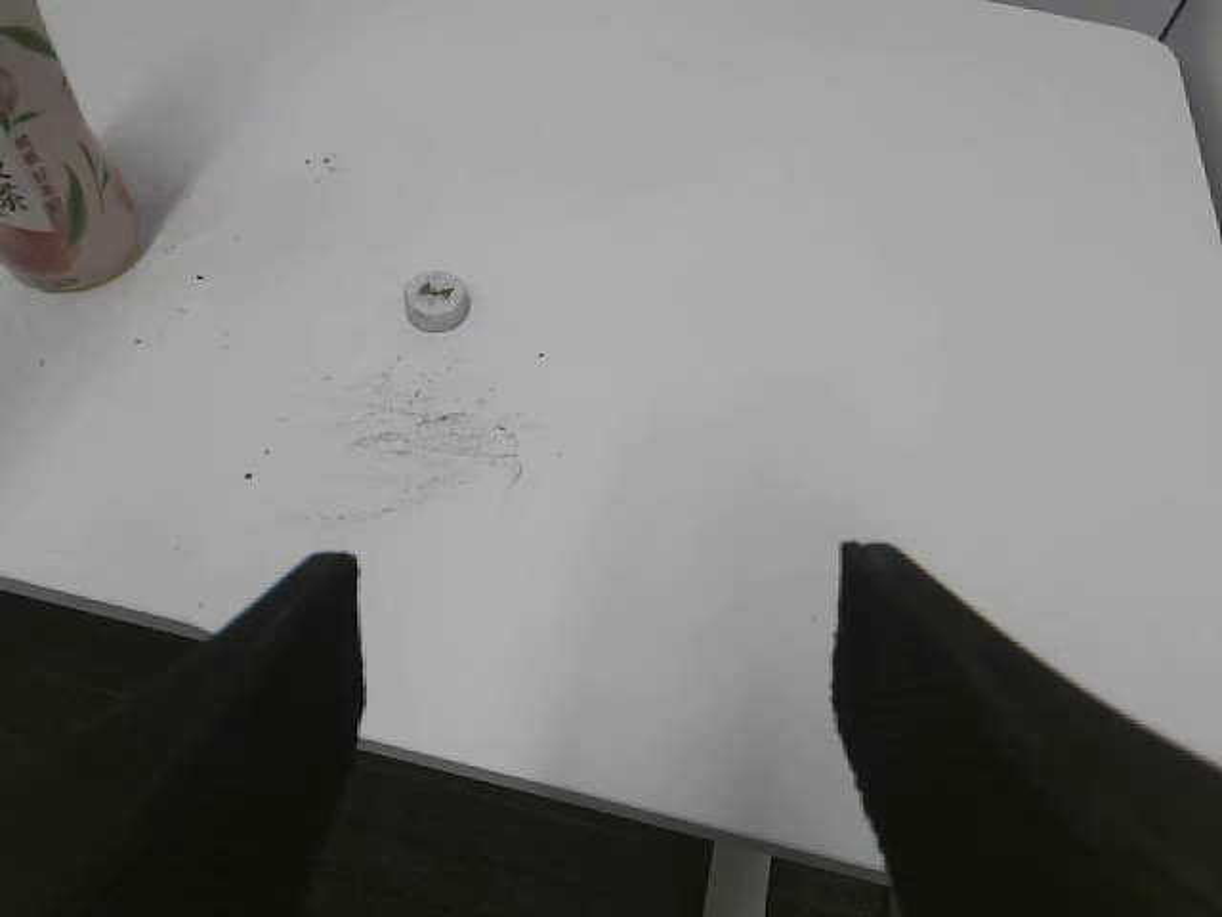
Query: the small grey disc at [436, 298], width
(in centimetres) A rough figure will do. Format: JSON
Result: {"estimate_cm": 3}
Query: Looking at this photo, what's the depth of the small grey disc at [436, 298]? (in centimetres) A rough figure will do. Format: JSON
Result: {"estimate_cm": 45}
